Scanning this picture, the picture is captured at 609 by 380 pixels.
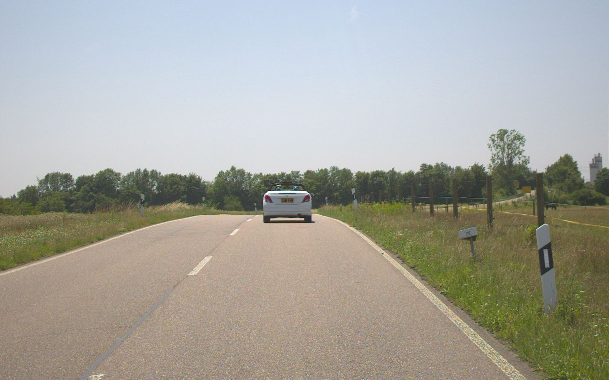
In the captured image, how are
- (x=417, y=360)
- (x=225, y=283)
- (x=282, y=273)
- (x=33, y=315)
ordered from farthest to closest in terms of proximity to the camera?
(x=282, y=273), (x=225, y=283), (x=33, y=315), (x=417, y=360)

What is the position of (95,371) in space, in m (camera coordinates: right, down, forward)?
(-1.54, 1.37, 8.09)

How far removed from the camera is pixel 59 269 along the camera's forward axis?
17188mm

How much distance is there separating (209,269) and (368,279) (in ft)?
9.48

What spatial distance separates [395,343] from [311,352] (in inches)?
32.8

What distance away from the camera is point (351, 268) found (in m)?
16.8

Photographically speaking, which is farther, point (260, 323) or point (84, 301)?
point (84, 301)

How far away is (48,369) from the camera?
8.29 m

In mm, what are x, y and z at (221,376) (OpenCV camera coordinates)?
(-590, 1382, 7915)

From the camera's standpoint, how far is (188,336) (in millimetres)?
9810

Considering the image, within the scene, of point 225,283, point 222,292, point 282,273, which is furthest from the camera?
point 282,273

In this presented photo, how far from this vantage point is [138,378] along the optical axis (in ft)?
25.8

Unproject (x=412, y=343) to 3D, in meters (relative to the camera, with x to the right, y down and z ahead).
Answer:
(0.96, 1.37, 9.53)

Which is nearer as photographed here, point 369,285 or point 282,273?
point 369,285

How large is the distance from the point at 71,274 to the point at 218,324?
6.09 m

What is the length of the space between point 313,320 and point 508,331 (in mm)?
2027

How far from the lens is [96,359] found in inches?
343

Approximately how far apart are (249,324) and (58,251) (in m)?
11.8

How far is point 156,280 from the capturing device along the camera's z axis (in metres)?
15.0

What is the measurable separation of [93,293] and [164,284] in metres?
1.31

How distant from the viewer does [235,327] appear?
1042 cm

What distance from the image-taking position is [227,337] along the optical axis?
9.81 m

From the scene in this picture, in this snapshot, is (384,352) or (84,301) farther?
(84,301)
